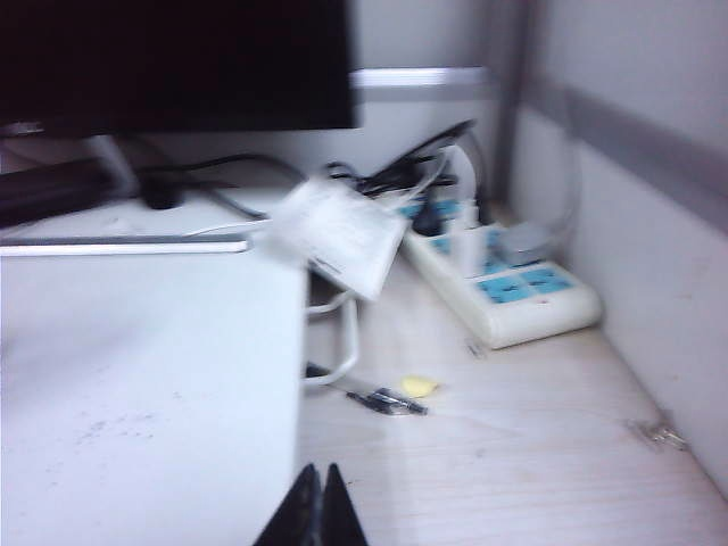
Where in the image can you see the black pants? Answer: The camera can't see the black pants from here.
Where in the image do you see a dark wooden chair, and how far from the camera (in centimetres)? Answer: I can't tell, because I don't see any dark wooden chair.
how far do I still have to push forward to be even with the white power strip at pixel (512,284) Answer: ~30.3 cm
